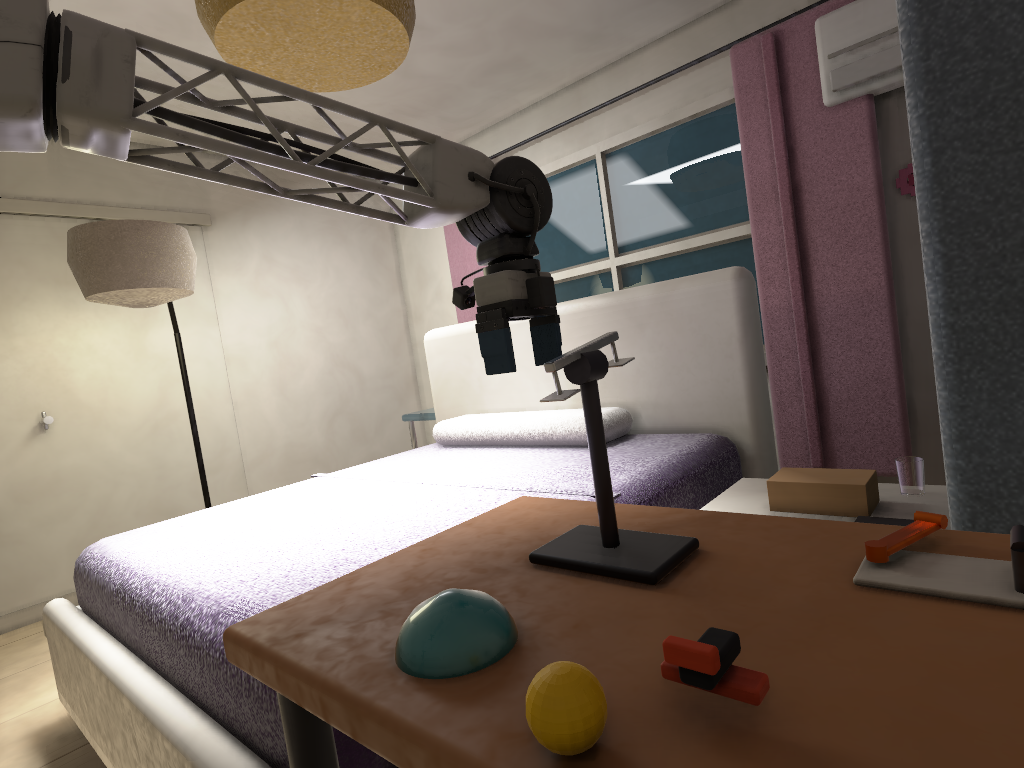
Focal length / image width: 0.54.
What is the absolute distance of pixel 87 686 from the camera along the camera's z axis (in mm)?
1562

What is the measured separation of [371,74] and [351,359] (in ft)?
8.472

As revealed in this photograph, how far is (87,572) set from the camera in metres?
1.788

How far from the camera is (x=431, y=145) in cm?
60.0

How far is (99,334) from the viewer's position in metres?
3.327

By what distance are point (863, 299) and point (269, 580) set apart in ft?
8.873

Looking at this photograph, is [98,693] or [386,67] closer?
[98,693]

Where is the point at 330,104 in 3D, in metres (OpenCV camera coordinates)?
(-0.169, -0.260, 0.530)

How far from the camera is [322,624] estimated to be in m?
0.639

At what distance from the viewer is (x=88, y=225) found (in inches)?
97.02

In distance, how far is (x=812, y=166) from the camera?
2.707 m

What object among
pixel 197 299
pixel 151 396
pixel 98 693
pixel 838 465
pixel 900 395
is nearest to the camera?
pixel 98 693

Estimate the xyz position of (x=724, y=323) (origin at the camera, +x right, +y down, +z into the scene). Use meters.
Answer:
(0.813, -0.231, 2.177)

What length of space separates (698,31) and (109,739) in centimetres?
383.7

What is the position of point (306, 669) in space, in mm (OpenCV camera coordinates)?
(-198, 274, 547)

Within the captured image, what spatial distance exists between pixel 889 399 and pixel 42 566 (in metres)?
4.391

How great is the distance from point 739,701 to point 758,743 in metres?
0.043

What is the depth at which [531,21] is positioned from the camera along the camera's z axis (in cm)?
287.1

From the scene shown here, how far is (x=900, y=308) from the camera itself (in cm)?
265.8

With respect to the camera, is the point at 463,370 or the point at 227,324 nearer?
the point at 463,370

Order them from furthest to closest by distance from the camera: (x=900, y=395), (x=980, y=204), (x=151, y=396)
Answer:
(x=151, y=396) > (x=900, y=395) > (x=980, y=204)

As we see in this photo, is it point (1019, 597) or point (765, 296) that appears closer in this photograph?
point (1019, 597)

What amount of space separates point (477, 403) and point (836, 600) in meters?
2.644
